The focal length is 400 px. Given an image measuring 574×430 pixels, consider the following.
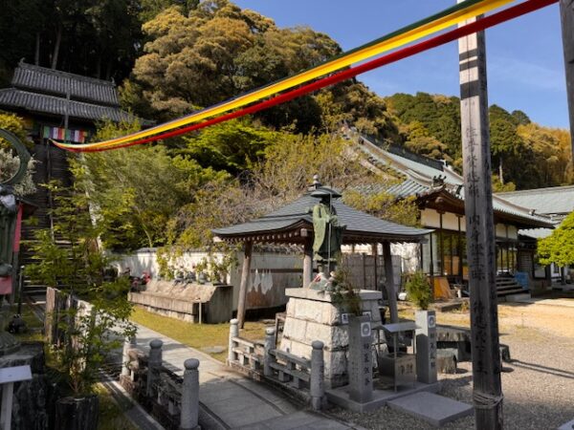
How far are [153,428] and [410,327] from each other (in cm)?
411

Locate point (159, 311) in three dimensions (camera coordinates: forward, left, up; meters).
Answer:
(13.61, 4.40, -3.31)

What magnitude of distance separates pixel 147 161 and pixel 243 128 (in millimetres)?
7128

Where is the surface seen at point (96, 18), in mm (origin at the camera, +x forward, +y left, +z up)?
(36625, 17688, 18220)

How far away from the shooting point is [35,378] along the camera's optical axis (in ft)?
14.2

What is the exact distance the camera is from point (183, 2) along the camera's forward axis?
41.1 metres

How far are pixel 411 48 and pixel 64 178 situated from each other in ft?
88.8

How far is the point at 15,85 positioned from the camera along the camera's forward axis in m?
31.1

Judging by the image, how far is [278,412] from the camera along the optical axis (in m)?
5.48

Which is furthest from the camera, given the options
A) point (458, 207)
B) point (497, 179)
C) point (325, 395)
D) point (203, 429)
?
point (497, 179)

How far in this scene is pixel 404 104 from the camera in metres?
50.8

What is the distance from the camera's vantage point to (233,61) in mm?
28641

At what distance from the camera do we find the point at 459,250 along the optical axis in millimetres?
20375

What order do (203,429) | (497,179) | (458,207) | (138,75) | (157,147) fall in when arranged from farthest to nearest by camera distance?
(497,179)
(138,75)
(157,147)
(458,207)
(203,429)

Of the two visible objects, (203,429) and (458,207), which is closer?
(203,429)

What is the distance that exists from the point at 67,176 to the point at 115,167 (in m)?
8.85

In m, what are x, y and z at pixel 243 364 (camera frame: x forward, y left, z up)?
(7.29, 0.80, -2.76)

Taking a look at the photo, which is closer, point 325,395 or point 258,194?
point 325,395

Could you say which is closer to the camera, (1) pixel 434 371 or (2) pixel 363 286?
(1) pixel 434 371

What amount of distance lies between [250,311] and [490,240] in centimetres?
1040

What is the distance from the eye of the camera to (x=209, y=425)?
4883 mm

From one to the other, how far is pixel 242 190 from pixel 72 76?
25520mm

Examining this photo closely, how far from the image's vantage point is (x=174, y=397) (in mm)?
4832
